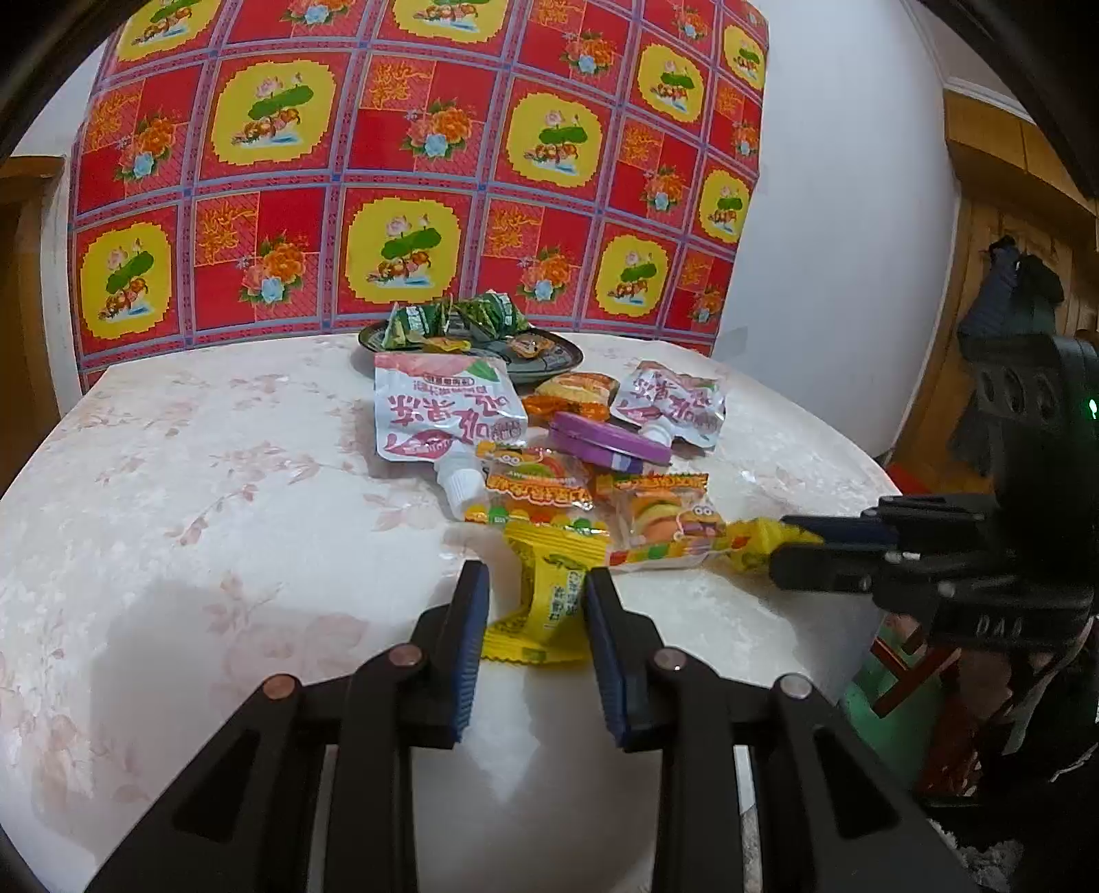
In terms of distance from the viewer, the purple tin at 604,444 is, compared with the dark plate at 570,354, closer.
Camera depth of the yellow snack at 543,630 relative to the purple tin at 604,444: closer.
Considering only the image's vertical axis, the way the purple tin at 604,444 lies from the yellow snack is up.
In this shot, the vertical image direction of the dark plate at 570,354 with respect to the yellow snack is up.
